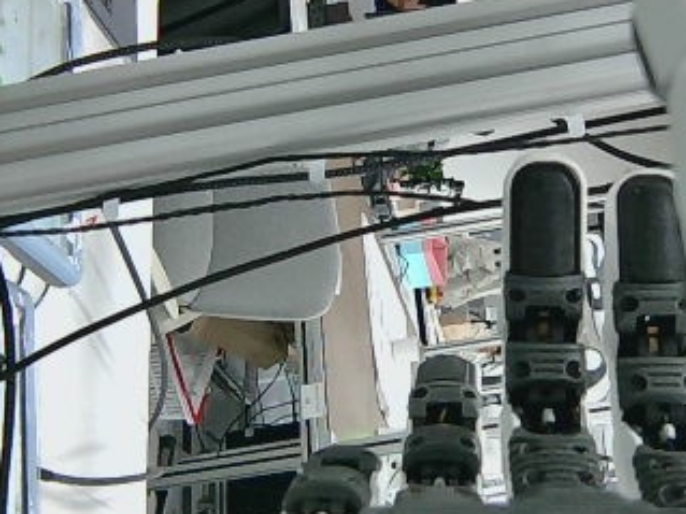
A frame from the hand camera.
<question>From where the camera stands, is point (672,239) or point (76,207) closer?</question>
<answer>Point (672,239)</answer>
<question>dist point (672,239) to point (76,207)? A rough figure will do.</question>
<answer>38 centimeters</answer>
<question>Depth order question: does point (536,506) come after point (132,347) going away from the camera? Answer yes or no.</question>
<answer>No</answer>
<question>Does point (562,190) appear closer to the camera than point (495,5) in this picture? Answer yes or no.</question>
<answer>Yes</answer>
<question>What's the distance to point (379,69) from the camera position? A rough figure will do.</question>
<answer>49 centimeters</answer>
